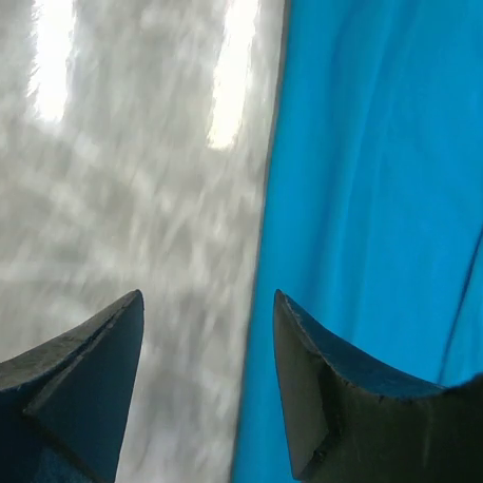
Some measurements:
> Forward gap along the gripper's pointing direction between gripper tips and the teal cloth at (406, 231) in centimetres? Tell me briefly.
About 8.6 cm.
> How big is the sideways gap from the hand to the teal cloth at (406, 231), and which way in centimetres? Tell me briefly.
Best guess: 11.5 cm to the right.
